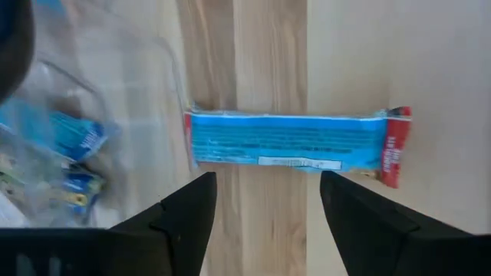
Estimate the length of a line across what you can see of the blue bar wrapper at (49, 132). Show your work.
True size ≈ 2.9 cm
Edge pixels: (45, 150), (56, 111)
Size in pixels = √((56 − 45)² + (150 − 111)²) = 41 px
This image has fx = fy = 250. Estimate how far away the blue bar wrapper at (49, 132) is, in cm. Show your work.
Depth = focal length × true size / size in pixels = 250 × 2.9 / 41 = 17.7 cm
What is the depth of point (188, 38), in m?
0.163
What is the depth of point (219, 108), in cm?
16.3
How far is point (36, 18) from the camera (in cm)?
19.6
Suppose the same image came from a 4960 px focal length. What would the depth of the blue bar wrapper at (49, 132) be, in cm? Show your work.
Depth = focal length × true size / size in pixels = 4960 × 2.9 / 41 = 350.8 cm
